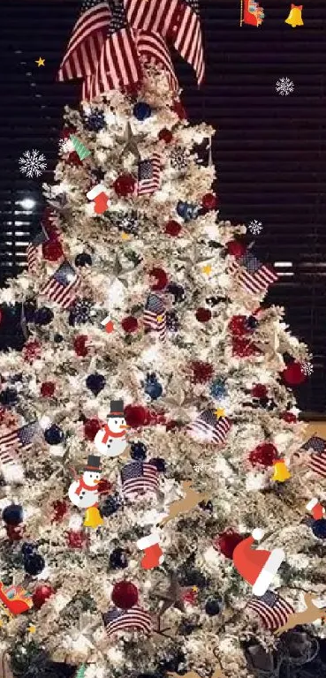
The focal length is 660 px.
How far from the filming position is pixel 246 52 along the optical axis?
3.29 meters

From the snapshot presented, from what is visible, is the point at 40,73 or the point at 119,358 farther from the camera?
the point at 40,73

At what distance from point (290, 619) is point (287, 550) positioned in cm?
78

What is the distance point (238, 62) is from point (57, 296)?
71.3 inches

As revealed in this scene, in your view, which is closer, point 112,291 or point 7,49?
point 112,291

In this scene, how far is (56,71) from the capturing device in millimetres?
3297

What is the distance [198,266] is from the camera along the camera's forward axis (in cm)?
223

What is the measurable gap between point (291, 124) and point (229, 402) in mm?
1739

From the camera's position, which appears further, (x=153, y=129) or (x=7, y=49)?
(x=7, y=49)

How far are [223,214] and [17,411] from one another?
1636 millimetres

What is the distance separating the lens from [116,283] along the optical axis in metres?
2.18

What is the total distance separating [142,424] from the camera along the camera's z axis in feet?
7.15

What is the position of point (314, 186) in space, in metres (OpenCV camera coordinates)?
(0.77, -0.78, 3.38)

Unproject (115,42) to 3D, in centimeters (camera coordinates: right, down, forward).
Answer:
(-15, -91, 203)

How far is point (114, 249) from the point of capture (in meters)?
2.18

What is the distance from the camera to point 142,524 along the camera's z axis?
224 cm

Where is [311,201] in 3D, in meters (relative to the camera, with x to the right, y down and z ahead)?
(0.76, -0.71, 3.41)

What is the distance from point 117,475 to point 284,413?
620mm

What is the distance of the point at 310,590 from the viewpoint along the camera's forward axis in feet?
7.26

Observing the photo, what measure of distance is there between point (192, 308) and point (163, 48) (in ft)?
2.80

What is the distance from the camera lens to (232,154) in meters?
3.36
